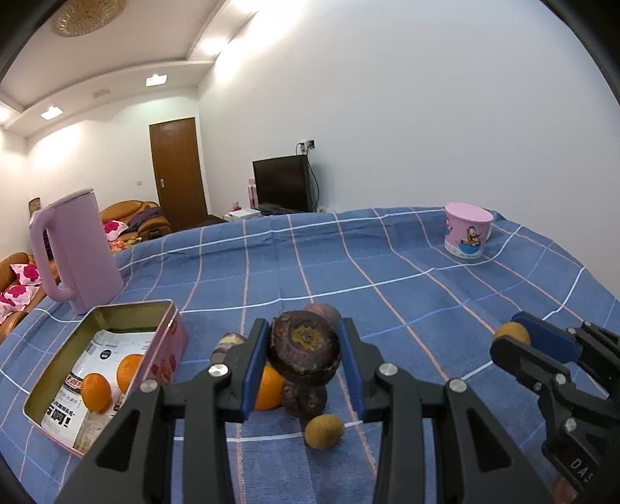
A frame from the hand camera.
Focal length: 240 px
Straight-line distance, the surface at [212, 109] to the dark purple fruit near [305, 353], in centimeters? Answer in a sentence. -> From the surface at [212, 109] to the dark purple fruit near [305, 353] it is 395.8 cm.
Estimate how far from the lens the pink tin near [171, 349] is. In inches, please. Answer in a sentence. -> Looking through the camera, the pink tin near [171, 349] is about 7.9 in away.
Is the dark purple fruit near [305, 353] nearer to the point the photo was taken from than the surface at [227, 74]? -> yes
